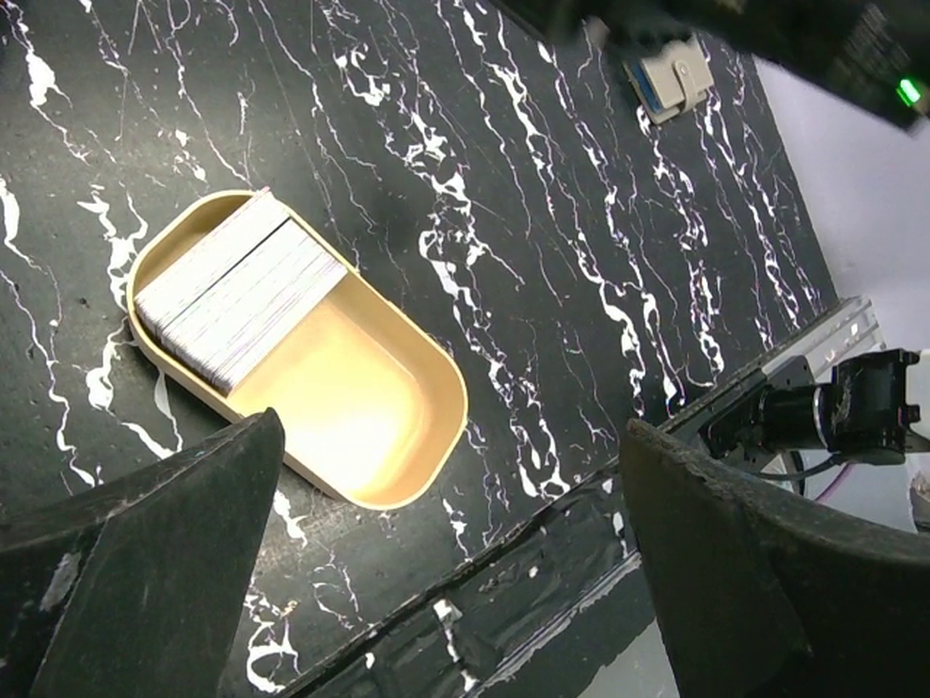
The left/right displacement of the tan tray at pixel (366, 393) relative to the tool tip is 2.1 inches left.
The fingertips would draw even with the tan tray after a forward move of 4.9 inches.
